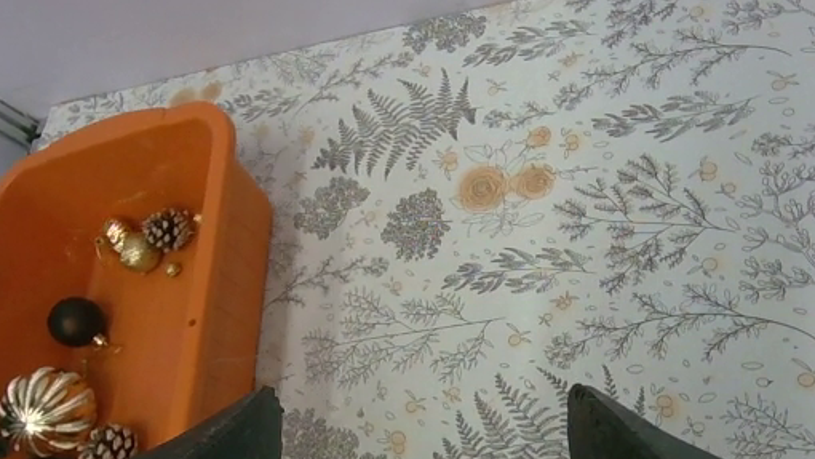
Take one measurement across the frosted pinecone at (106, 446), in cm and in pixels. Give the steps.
True size: about 5.0 cm
Edge pixels: (79, 457), (134, 435)
Size in pixels = sqrt((134 - 79)^2 + (457 - 435)^2) = 59 px
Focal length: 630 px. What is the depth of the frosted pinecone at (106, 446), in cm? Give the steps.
Distance = focal length * true size / size in pixels = 630 * 5.0 / 59 = 53.4 cm
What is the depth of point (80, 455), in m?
0.532
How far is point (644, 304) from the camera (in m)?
0.407
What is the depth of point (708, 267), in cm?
39.8
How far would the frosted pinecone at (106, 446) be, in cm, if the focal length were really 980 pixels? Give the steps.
Distance = focal length * true size / size in pixels = 980 * 5.0 / 59 = 83.1 cm
